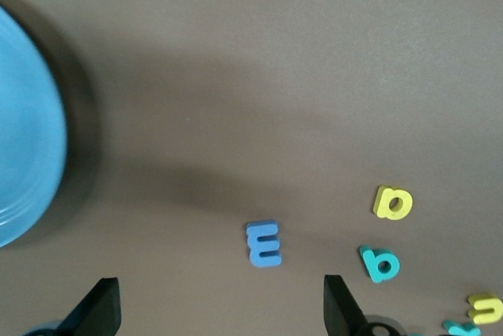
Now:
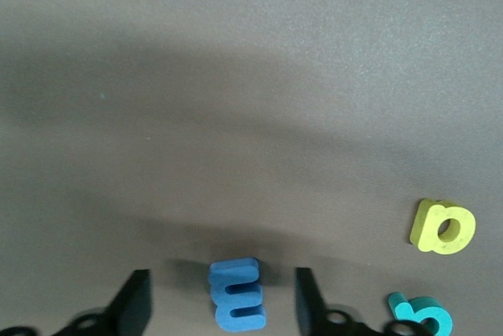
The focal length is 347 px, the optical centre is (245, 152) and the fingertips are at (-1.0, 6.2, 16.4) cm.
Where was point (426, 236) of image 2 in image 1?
[382, 208]
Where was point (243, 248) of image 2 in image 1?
[268, 213]
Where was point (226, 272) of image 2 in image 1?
[258, 227]
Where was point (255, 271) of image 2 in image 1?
[276, 228]
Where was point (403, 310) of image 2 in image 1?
[368, 255]
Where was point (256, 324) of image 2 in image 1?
[275, 262]
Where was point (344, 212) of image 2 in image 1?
[332, 192]
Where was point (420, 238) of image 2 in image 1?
[378, 209]
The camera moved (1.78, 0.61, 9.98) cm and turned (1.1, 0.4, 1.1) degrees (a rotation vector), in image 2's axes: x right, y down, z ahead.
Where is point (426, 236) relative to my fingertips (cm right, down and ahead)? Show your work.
Match in image 1: (382, 208)
Lens distortion: small
With the camera's turn undone = (382, 208) rotated by (-1.1, -0.4, -1.1) degrees = (381, 212)
Shift in x = 381 - 426 = -45 px
Pixels from centre = 381 - 245 = 136 px
Depth = (focal length * move right - pixels from centre * move ahead) / shift = (347 * 1.78 - 136 * 9.98) / (-45) = (617.66 - 1357.28) / (-45) = -739.62 / (-45) = 16.4 cm
Right of the camera = (x - centre x) * depth / focal length = (426 - 245) * 16.4 / 347 = 8.6 cm
Down from the camera = (y - centre y) * depth / focal length = (236 - 152) * 16.4 / 347 = 4.0 cm
Offset = (right, down, depth) - fingertips = (8.6, 4.0, 16.4) - (-1.0, 6.2, 16.4) = (9.6, -2.2, 0.0) cm
Between the fingers? no
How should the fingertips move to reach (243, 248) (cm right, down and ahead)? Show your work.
Match in image 1: (268, 213)
Lens distortion: small
With the camera's turn undone = (268, 213) rotated by (-1.1, -0.4, -1.1) degrees = (267, 219)
Shift in y = 219 - 248 = -29 px
Pixels from centre = 219 - 152 = 67 px
Depth = (focal length * move down - pixels from centre * move ahead) / shift = (347 * 0.61 - 67 * 9.98) / (-29) = (211.67 - 668.66) / (-29) = -456.99 / (-29) = 15.8 cm
Right of the camera = (x - centre x) * depth / focal length = (243 - 245) * 15.8 / 347 = -0.1 cm
Down from the camera = (y - centre y) * depth / focal length = (248 - 152) * 15.8 / 347 = 4.4 cm
Offset = (right, down, depth) - fingertips = (-0.1, 4.4, 15.8) - (-1.0, 6.2, 16.4) = (0.9, -1.8, -0.6) cm
Between the fingers? no
